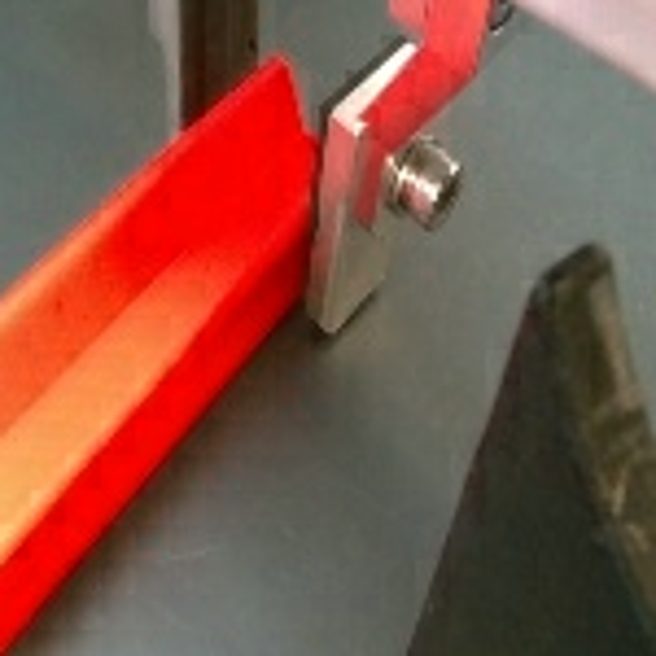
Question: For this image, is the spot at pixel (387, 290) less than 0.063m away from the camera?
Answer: No

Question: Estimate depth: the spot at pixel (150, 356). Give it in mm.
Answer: About 120mm

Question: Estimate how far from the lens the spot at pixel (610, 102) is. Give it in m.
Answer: About 0.193m

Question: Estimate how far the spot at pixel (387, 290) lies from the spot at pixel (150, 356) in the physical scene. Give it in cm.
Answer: About 5.5cm

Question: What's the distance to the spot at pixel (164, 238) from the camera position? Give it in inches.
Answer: About 5.1in

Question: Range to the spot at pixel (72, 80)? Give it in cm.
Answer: About 18.2cm

